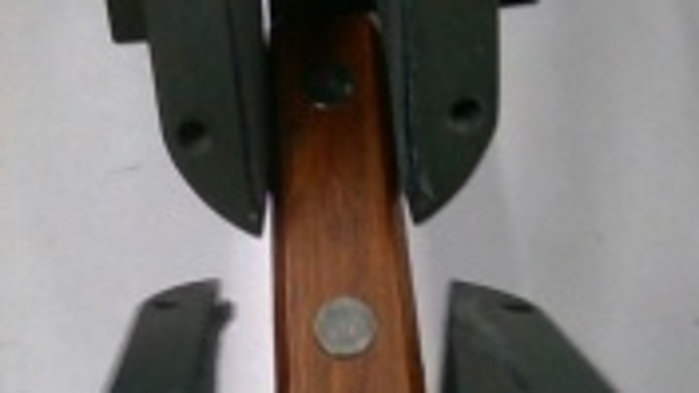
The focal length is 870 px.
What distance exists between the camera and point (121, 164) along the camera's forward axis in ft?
0.547

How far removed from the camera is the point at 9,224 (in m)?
0.161

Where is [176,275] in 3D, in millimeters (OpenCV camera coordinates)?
(-32, 15, 157)

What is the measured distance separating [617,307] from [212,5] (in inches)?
3.95

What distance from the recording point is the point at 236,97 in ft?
0.281

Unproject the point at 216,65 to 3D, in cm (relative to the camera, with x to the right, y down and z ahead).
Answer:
(-1.3, -1.3, 8.5)

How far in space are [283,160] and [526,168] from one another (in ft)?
0.276

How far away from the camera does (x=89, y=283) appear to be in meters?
0.156

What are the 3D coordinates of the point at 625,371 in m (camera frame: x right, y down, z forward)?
(0.046, 0.030, 0.150)

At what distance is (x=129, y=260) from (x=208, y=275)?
1.6 centimetres

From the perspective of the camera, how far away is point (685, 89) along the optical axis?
174 millimetres

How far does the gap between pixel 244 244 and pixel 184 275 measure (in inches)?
0.49

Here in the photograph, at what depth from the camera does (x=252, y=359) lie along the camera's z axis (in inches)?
5.90

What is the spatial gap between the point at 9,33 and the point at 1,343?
0.069 meters

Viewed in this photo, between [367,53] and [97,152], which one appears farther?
[97,152]

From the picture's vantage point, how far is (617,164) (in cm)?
16.7

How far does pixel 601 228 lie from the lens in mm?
161

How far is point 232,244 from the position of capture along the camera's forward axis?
159 mm

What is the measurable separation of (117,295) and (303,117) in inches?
2.99

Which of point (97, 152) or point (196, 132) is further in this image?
point (97, 152)
